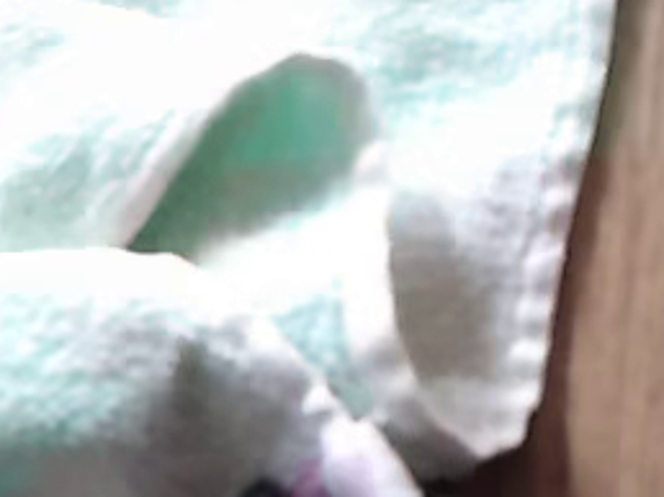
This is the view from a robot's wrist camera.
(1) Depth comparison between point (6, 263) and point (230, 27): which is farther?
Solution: Point (230, 27).
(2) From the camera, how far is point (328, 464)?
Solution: 12.1 centimetres.
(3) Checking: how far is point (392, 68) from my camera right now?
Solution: 15.0 centimetres.
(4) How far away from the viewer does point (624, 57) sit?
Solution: 14.3 centimetres.
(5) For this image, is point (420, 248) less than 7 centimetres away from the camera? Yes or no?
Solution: No.
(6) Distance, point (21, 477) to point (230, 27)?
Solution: 6.7 centimetres.
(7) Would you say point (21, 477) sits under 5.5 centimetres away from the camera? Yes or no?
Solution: No.
